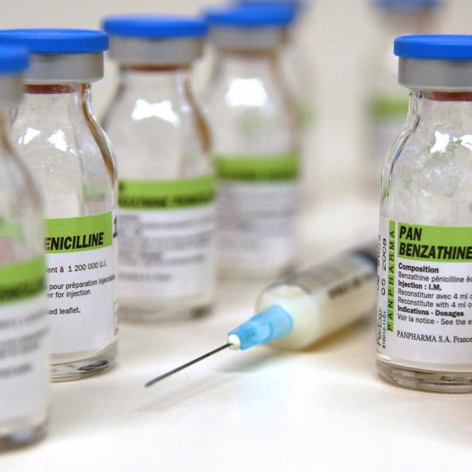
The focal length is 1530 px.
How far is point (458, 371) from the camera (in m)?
0.259
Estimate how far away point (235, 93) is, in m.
0.368
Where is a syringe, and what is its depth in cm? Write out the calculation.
Location: (305, 305)
Endpoints: (145, 385), (375, 269)
Size in the image = √((375 - 145)² + (385 - 269)²) = 258 px
True size ≈ 4.9 cm
Depth = focal length · true size / size in the image = 1530 · 4.9 / 258 = 29.1 cm
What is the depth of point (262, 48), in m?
0.351
